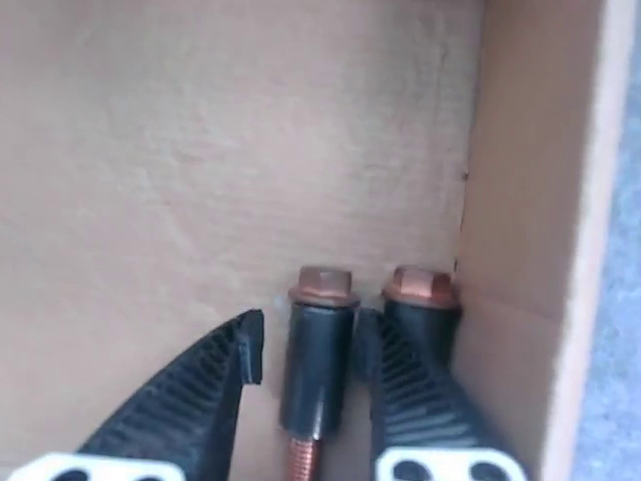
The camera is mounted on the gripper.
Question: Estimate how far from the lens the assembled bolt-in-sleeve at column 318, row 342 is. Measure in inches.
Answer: 4.8

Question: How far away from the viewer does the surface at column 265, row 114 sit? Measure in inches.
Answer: 6.0

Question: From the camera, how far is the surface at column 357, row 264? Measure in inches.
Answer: 5.8

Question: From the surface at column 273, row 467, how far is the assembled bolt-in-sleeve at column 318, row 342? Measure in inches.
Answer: 2.2

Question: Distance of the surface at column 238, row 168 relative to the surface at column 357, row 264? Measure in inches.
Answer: 2.0

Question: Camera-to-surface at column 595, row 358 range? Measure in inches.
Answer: 5.4

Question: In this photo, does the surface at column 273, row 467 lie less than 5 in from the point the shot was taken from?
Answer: no

